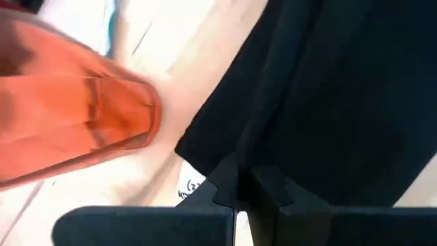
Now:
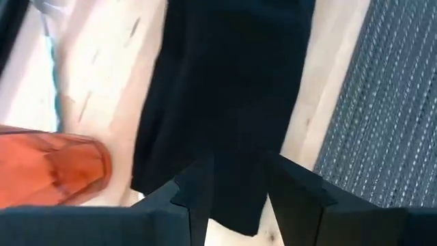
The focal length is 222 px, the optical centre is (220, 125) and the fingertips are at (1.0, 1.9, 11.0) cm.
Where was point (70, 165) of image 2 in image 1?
[112, 105]
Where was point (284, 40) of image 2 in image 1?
out of view
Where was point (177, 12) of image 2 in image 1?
out of view
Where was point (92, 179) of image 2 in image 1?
[134, 132]
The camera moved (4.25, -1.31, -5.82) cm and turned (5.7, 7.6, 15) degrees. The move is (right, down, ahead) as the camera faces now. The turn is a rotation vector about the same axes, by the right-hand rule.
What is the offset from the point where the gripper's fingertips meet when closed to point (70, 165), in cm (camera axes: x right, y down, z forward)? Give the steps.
Same point in image 1: (112, 105)
Lens distortion: small
With the camera's turn undone = (112, 105) rotated by (-5.7, -7.6, -15) degrees = (74, 161)
Parallax in x = 74 - 70 = 4 px, too small to triangulate
Depth: about 16.3 cm
Right of the camera = (x - centre x) * depth / focal length = (70 - 220) * 16.3 / 222 = -11.0 cm
Down from the camera = (y - centre y) * depth / focal length = (165 - 125) * 16.3 / 222 = 2.9 cm
From the fingertips = (right, down, depth) - fingertips = (-11.0, 2.9, 16.3) - (1.0, 1.9, 11.0) = (-12.0, 1.0, 5.3) cm
Would the fingertips close on that exact spot? no
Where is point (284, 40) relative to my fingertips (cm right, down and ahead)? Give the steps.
Same point in image 1: out of view, so can't triangulate
Depth: about 18.7 cm
Right of the camera = (x - centre x) * depth / focal length = (284 - 220) * 18.7 / 222 = 5.4 cm
Down from the camera = (y - centre y) * depth / focal length = (40 - 125) * 18.7 / 222 = -7.2 cm
From the fingertips = (right, down, depth) - fingertips = (5.4, -7.2, 18.7) - (1.0, 1.9, 11.0) = (4.4, -9.1, 7.7) cm
Would the fingertips close on that exact spot? no
